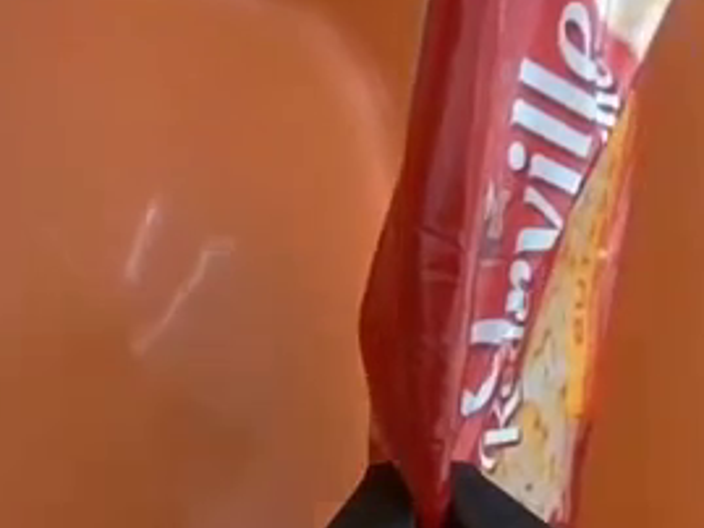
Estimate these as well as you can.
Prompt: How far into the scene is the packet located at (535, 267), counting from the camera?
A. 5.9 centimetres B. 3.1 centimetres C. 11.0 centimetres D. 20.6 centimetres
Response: C. 11.0 centimetres

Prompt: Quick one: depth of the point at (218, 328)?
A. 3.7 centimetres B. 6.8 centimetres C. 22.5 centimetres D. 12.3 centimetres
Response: C. 22.5 centimetres

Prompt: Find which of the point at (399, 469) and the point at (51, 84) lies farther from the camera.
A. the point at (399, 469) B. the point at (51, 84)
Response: B. the point at (51, 84)

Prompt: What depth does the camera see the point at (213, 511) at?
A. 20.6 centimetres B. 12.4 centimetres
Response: A. 20.6 centimetres

